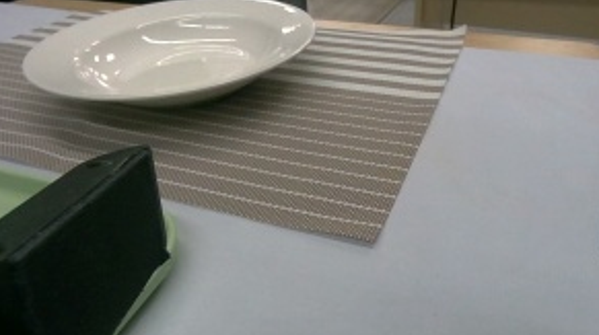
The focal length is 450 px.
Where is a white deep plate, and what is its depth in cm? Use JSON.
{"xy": [171, 52], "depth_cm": 39.2}
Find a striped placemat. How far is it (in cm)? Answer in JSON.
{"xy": [289, 153], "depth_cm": 27.3}
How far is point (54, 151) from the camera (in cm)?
28.1
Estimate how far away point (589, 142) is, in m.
0.273
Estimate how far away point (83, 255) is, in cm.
6.6
